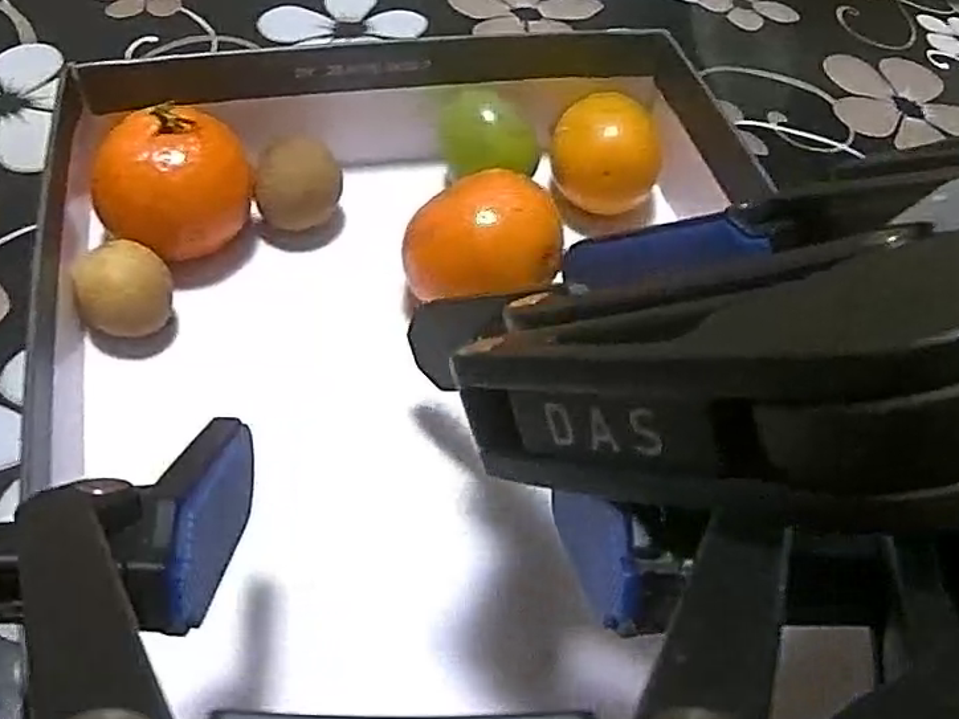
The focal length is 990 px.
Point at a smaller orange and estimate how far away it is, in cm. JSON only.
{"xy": [608, 154], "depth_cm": 26.8}
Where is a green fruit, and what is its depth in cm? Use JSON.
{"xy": [484, 130], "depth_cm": 27.2}
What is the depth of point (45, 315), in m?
0.200
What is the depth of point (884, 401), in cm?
8.5
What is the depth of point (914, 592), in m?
0.074
